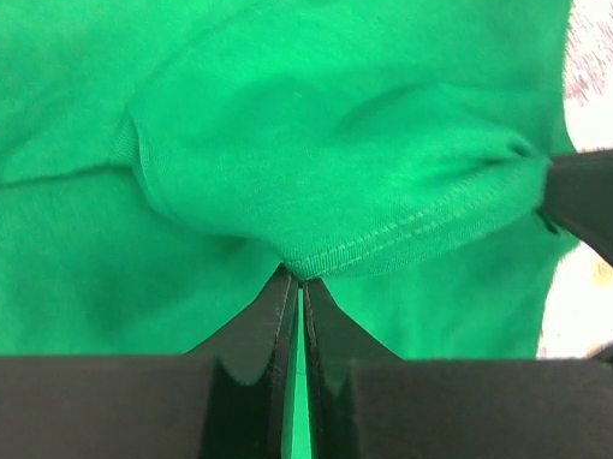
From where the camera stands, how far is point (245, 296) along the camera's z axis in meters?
0.177

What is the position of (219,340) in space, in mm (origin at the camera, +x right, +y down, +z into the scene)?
(-16, 20, 86)

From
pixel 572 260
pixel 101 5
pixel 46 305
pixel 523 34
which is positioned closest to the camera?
pixel 101 5

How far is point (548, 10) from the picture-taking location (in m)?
0.192

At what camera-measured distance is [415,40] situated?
173mm

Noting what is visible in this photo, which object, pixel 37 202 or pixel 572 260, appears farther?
pixel 572 260

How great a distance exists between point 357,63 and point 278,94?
0.109 feet

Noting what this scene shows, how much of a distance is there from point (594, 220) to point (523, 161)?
28 millimetres

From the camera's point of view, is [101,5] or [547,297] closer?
[101,5]

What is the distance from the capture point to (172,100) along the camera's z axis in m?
0.146

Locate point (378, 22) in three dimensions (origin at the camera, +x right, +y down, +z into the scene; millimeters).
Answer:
(25, -74, 165)

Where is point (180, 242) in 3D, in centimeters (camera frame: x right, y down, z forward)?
(-4.5, 0.4, 16.7)

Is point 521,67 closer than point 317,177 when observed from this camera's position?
No

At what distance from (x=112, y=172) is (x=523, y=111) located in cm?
16.7

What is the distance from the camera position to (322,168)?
5.35 inches

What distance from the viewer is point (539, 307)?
25.6 centimetres

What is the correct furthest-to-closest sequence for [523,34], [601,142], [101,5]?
[601,142] > [523,34] > [101,5]

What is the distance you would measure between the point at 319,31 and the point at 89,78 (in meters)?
0.076

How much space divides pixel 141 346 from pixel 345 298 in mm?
84

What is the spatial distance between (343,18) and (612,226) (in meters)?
0.109

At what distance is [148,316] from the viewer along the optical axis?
6.75 inches

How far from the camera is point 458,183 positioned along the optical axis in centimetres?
13.7

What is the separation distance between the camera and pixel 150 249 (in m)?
0.165
